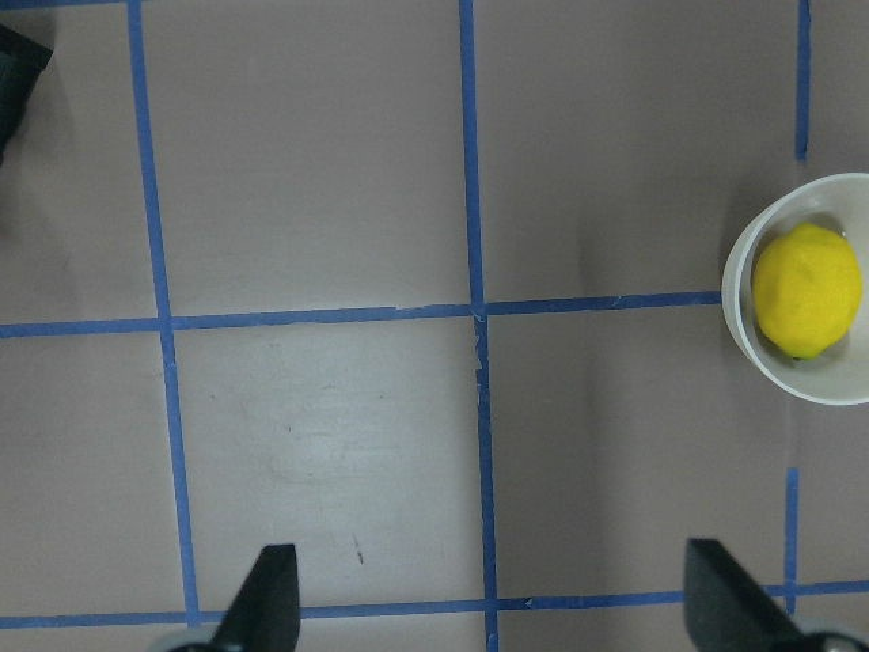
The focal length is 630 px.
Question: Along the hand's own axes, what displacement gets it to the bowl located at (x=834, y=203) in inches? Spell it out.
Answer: ten inches right, four inches up and twelve inches forward

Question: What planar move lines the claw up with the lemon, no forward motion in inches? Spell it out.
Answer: nine inches right and two inches up

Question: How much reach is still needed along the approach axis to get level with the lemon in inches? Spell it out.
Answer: eleven inches

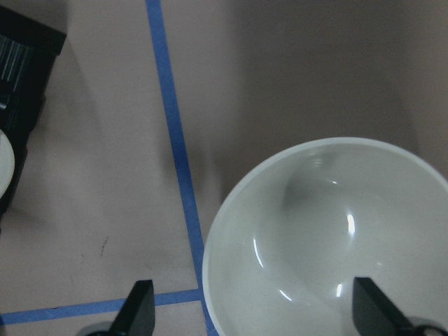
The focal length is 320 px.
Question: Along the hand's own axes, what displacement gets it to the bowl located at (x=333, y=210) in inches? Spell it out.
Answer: three inches right, one inch up and three inches forward

